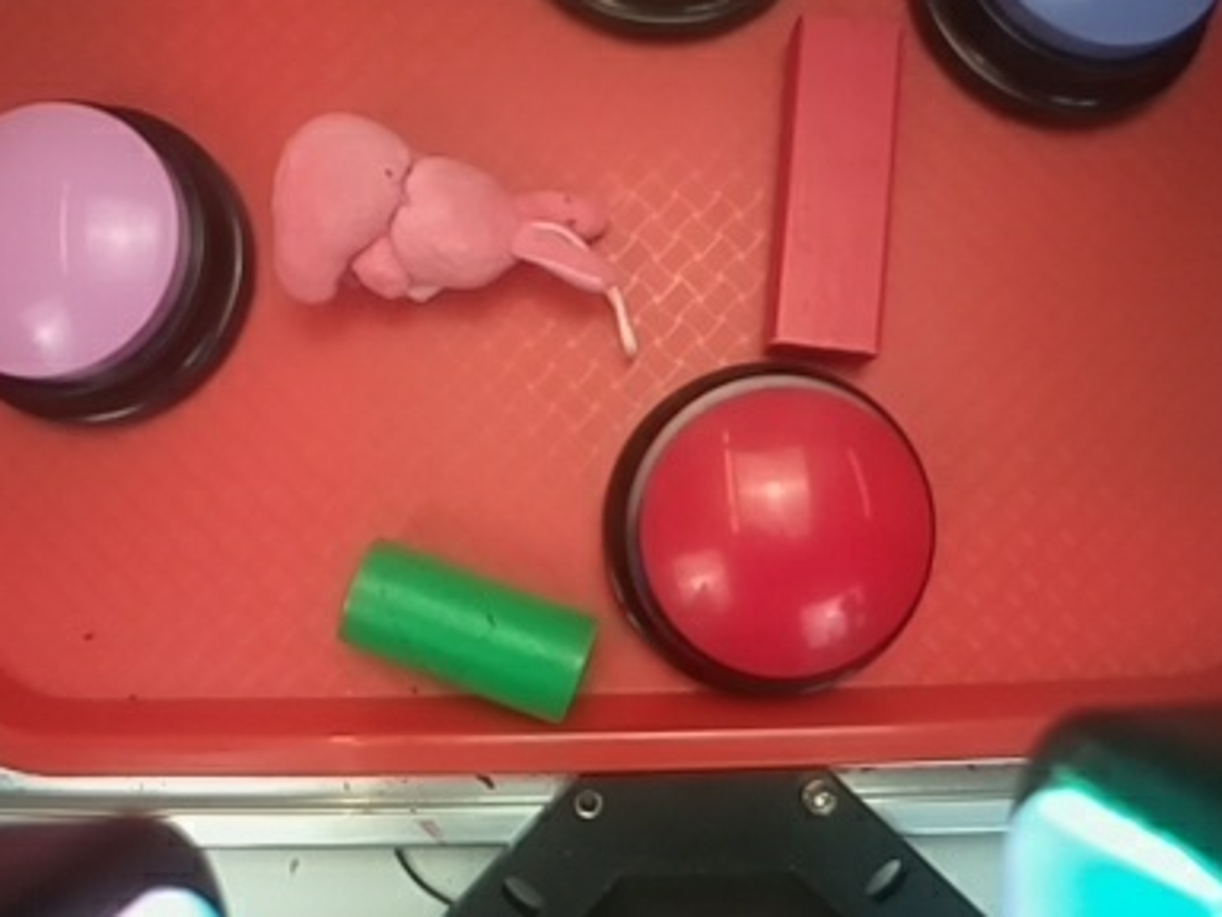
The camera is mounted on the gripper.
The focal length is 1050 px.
The camera sees the plush near (x=428, y=230) at a depth of 9.9 inches.
A ruler laid along the red block near (x=835, y=183) would read about 3.7 inches.
Measured across, the red block near (x=835, y=183) comes to 1.1 inches.
In this image, the depth of the red block near (x=835, y=183) is roughly 10.9 inches.
In camera coordinates, the pink button near (x=71, y=256) has a depth of 10.0 inches.
